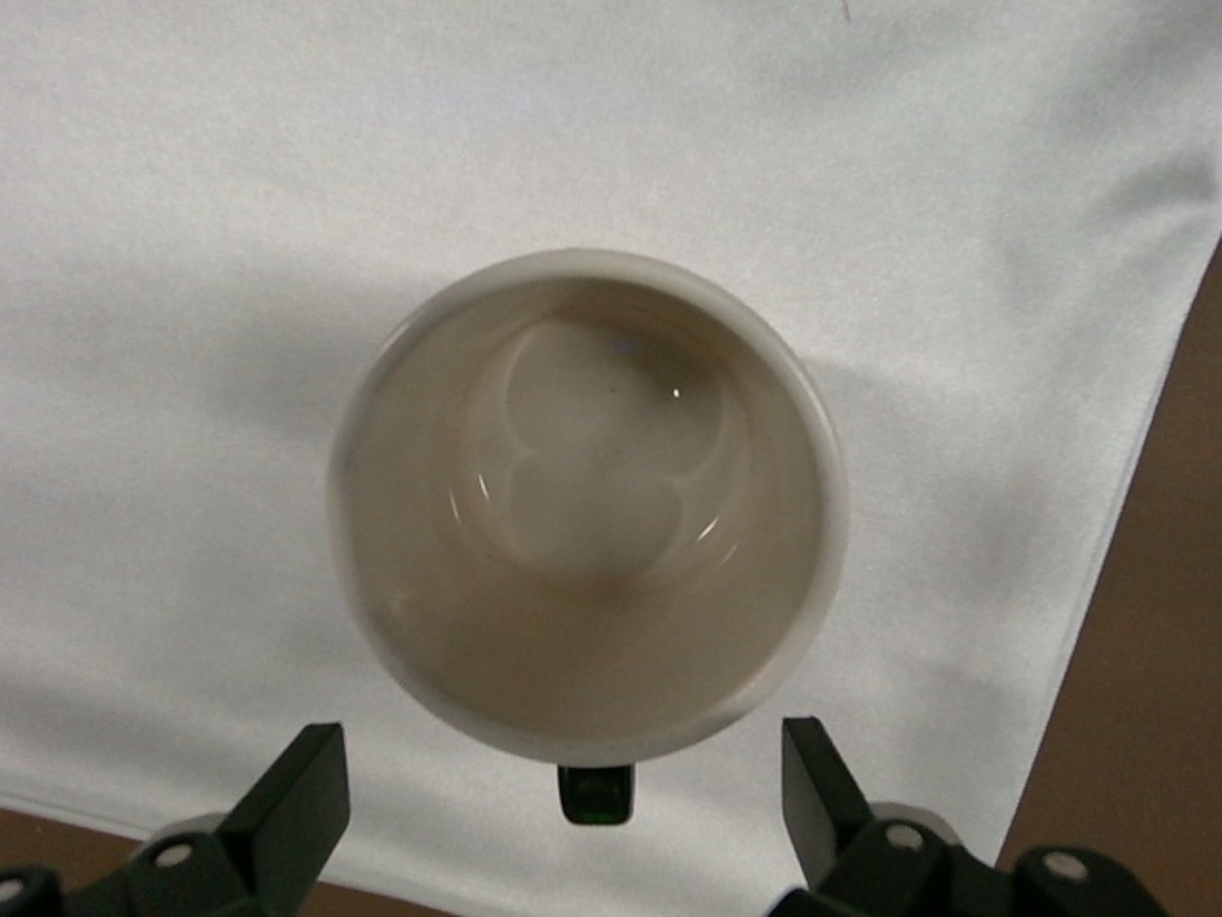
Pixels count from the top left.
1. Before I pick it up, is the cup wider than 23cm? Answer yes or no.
no
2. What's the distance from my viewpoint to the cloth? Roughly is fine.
about 20cm
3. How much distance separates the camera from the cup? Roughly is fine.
about 21cm
